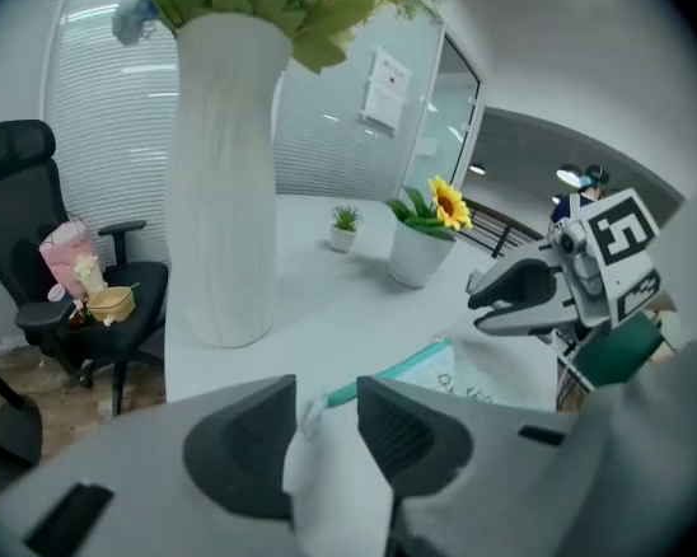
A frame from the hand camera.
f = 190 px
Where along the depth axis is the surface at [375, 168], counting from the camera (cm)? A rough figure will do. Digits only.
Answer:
128
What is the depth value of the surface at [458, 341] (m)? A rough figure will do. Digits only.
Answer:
0.24
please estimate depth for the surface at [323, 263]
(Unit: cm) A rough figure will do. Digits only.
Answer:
33
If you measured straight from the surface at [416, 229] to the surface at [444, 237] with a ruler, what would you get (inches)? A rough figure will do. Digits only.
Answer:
2
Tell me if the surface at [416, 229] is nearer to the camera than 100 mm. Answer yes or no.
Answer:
no
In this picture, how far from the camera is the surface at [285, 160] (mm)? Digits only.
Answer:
909
